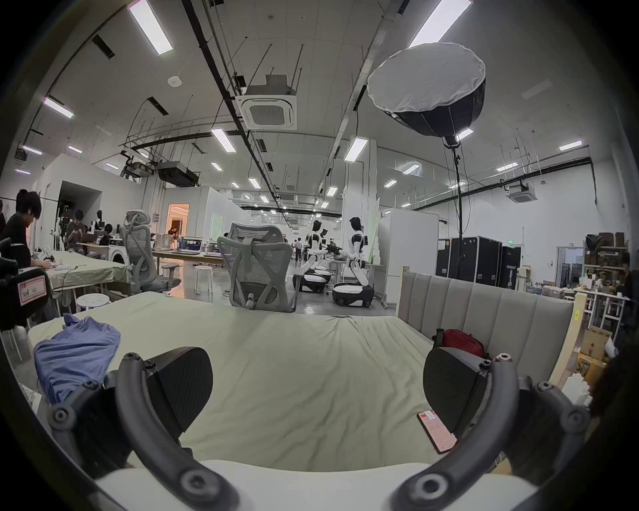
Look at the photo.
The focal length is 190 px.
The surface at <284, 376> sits fifty-six centimetres from the camera.
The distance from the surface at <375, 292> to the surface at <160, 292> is three hundred sixty-three centimetres.
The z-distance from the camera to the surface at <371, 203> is six hundred fourteen centimetres.
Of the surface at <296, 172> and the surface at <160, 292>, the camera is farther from the surface at <296, 172>.
